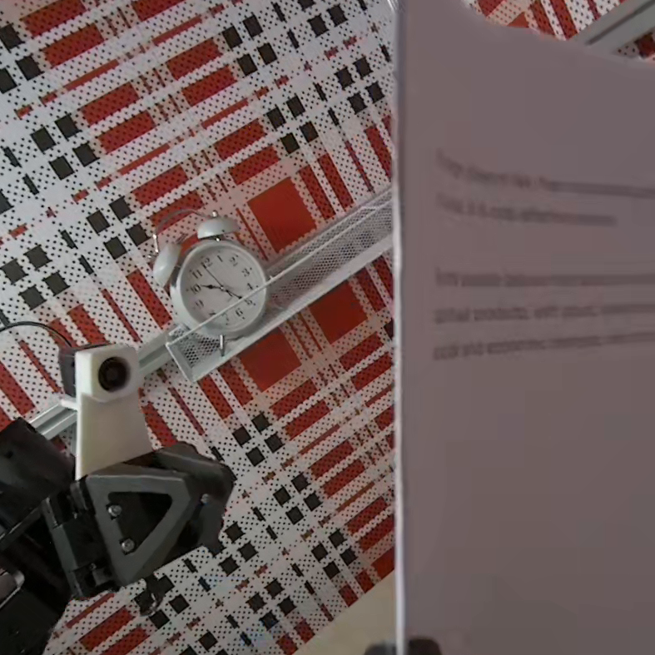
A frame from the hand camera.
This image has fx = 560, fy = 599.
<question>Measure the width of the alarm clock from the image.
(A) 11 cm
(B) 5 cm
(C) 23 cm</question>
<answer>A</answer>
